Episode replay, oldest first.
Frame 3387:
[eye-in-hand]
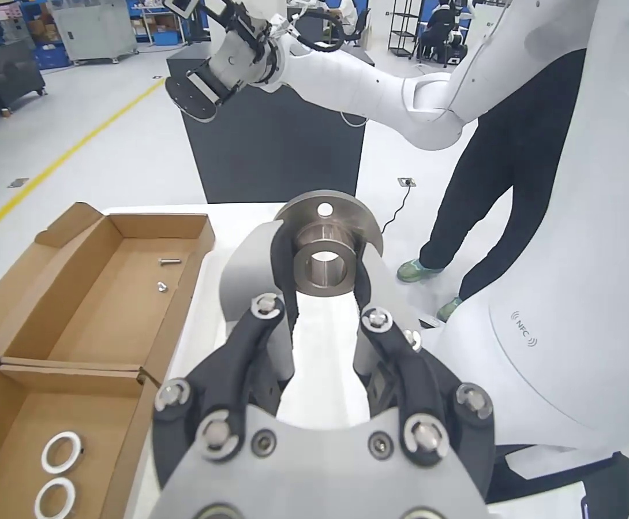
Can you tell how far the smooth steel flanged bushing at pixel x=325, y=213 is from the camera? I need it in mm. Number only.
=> 130
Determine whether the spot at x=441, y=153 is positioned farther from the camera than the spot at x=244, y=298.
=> Yes
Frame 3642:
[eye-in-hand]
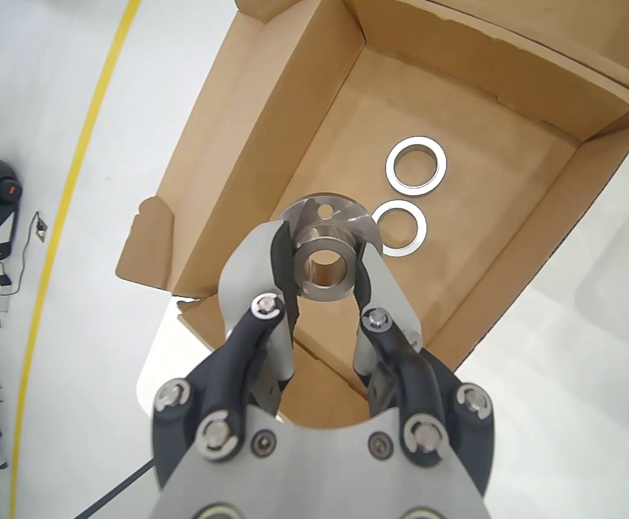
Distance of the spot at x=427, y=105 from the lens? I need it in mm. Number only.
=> 229
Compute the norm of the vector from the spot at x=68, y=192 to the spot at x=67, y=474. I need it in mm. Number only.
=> 2020
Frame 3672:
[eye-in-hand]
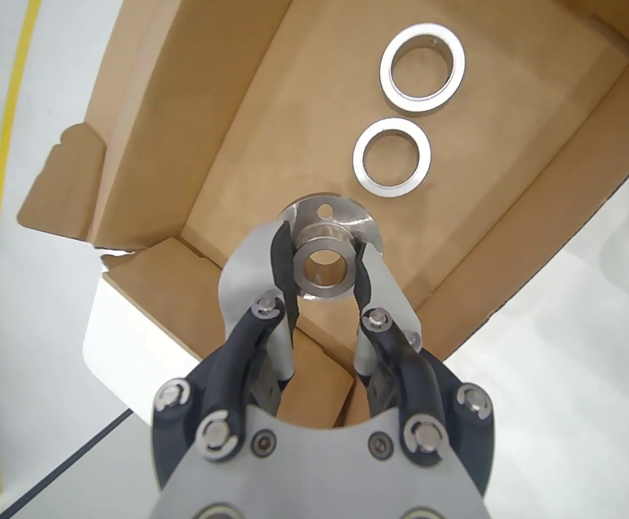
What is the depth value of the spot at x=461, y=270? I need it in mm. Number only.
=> 182
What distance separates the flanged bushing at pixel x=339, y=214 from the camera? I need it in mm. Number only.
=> 125
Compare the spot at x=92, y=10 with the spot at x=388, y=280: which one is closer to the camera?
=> spot at x=388, y=280
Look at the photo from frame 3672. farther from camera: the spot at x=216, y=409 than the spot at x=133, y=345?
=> No
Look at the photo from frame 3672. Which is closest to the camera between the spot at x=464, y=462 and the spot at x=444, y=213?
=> spot at x=464, y=462
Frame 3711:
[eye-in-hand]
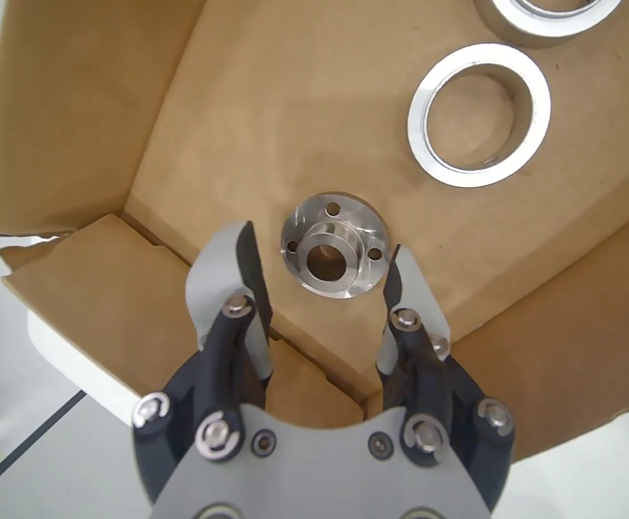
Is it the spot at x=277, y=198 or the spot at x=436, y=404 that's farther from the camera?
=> spot at x=277, y=198
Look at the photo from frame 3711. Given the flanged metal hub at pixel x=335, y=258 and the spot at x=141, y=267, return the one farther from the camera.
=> spot at x=141, y=267
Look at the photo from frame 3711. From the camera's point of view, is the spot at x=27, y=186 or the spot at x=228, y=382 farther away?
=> spot at x=27, y=186
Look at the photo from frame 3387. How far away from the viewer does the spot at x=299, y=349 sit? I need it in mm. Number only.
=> 444
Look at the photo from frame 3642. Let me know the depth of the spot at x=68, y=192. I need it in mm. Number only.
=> 1533
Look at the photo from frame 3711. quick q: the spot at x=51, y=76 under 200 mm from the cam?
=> Yes
